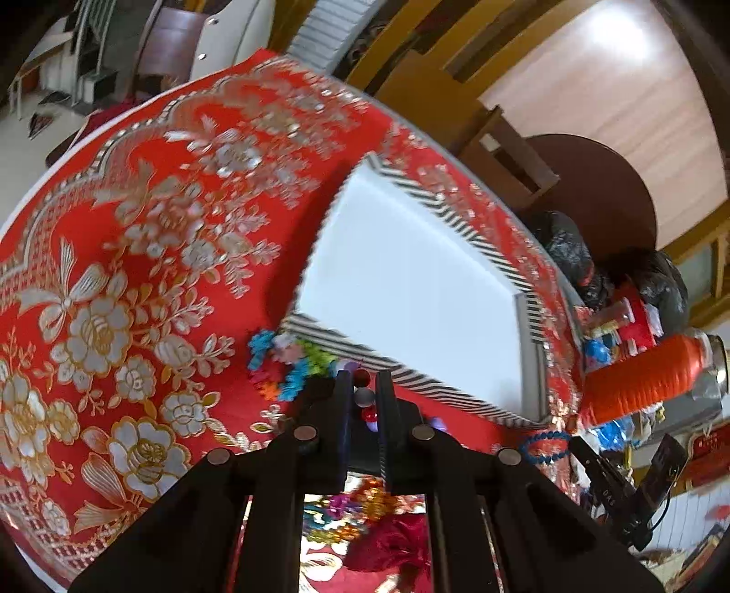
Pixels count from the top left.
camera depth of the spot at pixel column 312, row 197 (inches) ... 10.2
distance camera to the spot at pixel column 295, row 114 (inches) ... 12.3
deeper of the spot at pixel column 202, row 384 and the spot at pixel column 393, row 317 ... spot at pixel column 393, row 317
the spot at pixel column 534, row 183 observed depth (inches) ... 34.9
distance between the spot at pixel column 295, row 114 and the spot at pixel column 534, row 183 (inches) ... 38.6
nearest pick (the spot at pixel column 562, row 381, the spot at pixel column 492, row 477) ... spot at pixel column 492, row 477
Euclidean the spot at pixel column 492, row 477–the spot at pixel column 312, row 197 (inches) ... 10.5
